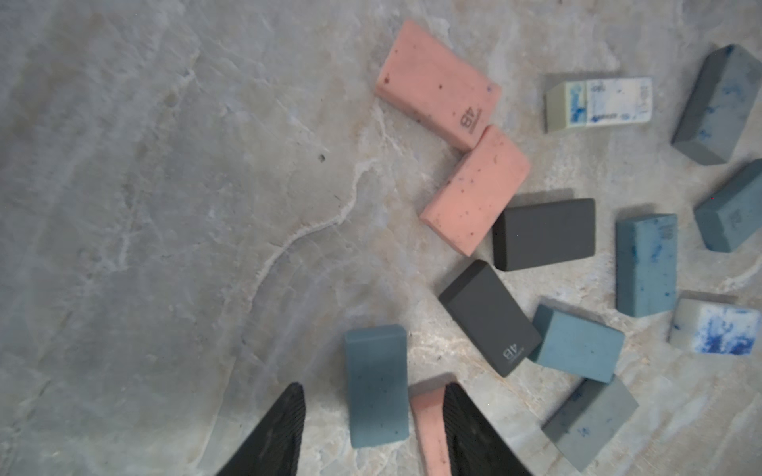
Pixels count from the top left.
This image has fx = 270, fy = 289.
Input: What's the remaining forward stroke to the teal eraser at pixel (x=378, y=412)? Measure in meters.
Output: 0.005 meters
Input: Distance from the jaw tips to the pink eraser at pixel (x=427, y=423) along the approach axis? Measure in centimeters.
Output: 0.6 centimeters
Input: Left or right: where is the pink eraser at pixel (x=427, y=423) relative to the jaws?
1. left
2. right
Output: 2
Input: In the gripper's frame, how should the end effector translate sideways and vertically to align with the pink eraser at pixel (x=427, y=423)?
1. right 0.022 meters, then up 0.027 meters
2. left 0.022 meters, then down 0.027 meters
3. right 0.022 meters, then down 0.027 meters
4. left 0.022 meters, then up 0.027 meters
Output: 3
